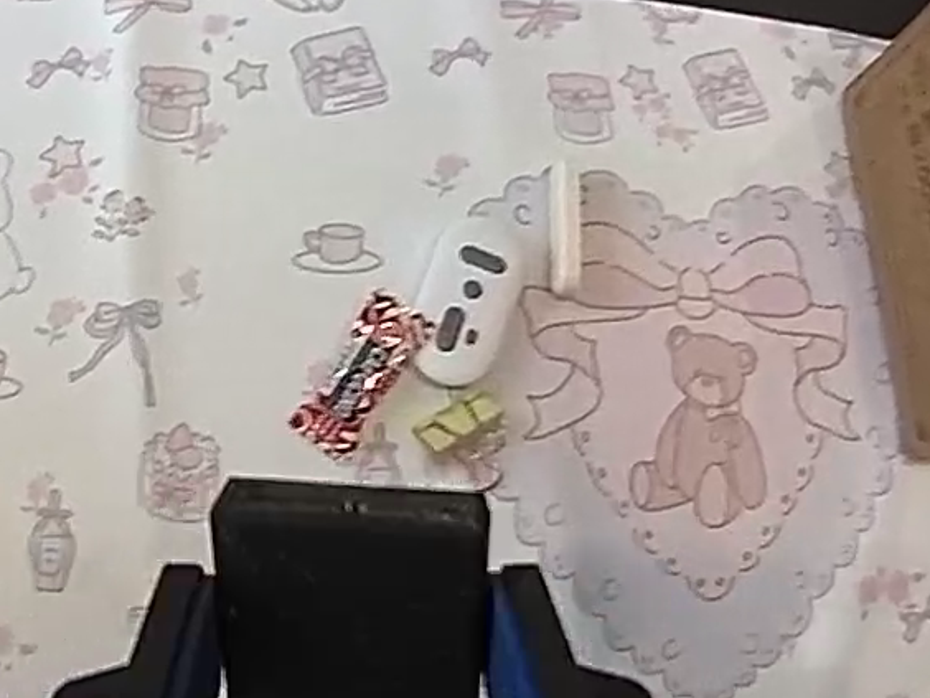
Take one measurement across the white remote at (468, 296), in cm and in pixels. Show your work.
Real size ~ 7.3 cm
Opposite edges: (432, 381), (500, 223)
Apparent size = sqrt((500 - 432)**2 + (381 - 223)**2) = 172 px
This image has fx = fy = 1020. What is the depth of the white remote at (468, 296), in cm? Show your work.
Depth = focal length * real size / apparent size = 1020 * 7.3 / 172 = 43.3 cm
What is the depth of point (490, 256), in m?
0.41
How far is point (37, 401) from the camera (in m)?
0.39
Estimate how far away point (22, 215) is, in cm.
41.4
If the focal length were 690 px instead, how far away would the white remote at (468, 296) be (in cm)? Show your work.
Depth = focal length * real size / apparent size = 690 * 7.3 / 172 = 29.3 cm
